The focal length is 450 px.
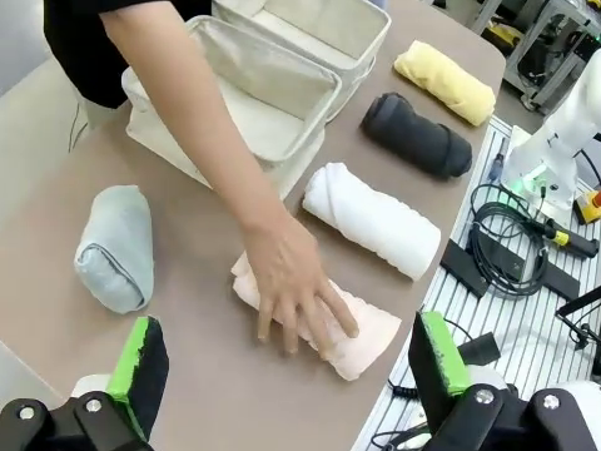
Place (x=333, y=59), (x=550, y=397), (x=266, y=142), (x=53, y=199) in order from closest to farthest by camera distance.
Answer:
(x=550, y=397) < (x=53, y=199) < (x=266, y=142) < (x=333, y=59)

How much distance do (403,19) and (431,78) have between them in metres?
0.264

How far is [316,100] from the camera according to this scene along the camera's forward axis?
2.362ft

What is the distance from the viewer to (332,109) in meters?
0.775

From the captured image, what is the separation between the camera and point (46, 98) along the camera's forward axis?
1.763 metres

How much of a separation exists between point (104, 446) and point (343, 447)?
1.789 feet

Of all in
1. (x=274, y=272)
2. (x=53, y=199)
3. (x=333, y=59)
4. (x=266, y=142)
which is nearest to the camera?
(x=274, y=272)

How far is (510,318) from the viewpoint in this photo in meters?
0.875

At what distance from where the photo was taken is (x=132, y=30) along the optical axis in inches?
18.44

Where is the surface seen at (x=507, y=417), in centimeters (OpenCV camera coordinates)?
(5.3, 4.9, 10.1)

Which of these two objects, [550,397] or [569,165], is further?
[569,165]

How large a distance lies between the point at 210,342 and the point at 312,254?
0.186 metres

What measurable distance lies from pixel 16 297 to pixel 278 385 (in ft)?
1.254

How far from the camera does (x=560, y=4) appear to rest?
82.07 inches

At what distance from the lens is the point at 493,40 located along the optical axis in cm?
259.6

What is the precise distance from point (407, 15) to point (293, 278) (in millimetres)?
838

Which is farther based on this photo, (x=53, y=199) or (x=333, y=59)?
(x=333, y=59)

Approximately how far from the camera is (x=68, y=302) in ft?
1.818

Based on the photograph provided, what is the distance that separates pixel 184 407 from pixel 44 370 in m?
0.194

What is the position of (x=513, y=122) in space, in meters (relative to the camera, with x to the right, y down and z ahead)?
(1.260, -0.604, 2.420)

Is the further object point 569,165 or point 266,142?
point 569,165

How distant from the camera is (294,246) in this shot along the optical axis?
1.735 feet

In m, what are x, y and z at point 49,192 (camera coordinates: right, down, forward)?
(-0.380, -0.050, 0.613)
